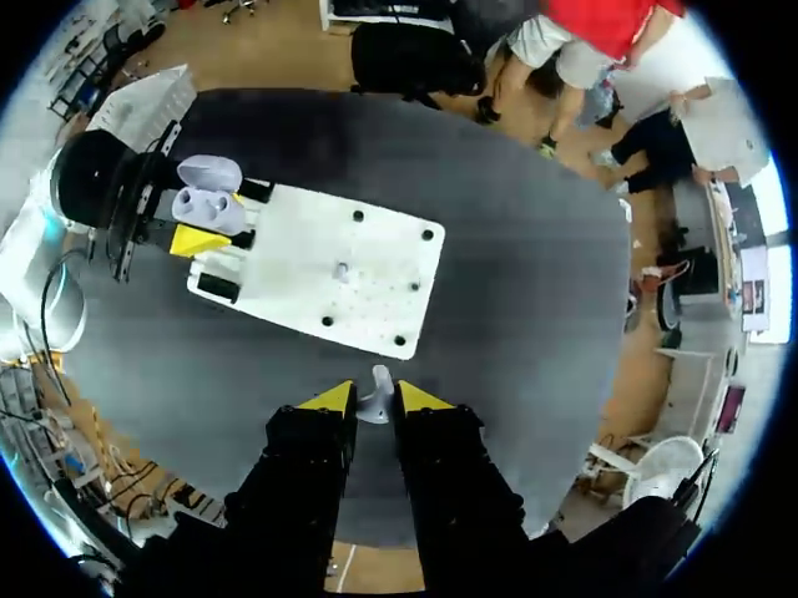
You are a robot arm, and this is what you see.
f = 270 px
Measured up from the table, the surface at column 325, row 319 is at 15 millimeters.
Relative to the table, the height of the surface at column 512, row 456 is 0 millimeters.
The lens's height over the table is 295 millimeters.
